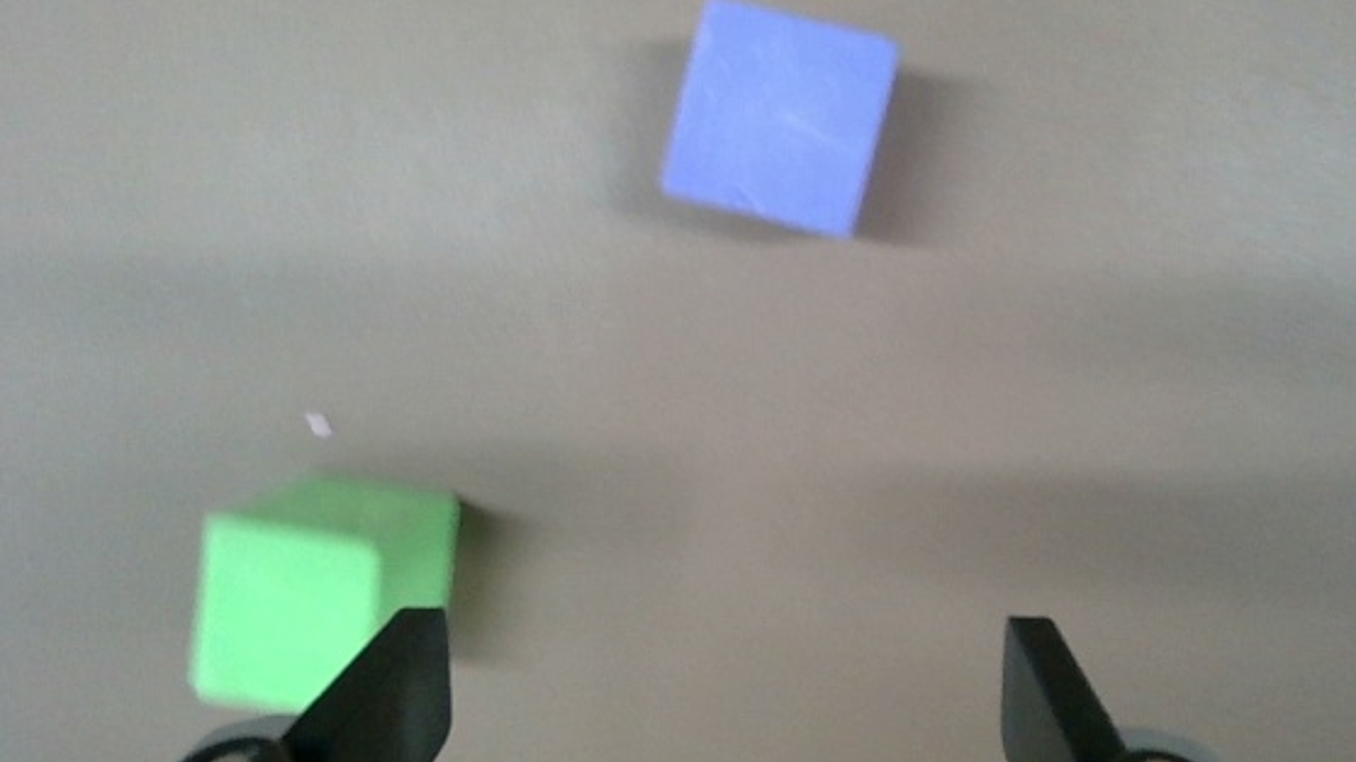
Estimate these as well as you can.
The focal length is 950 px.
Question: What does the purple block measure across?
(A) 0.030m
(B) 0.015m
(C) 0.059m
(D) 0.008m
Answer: (C) 0.059m

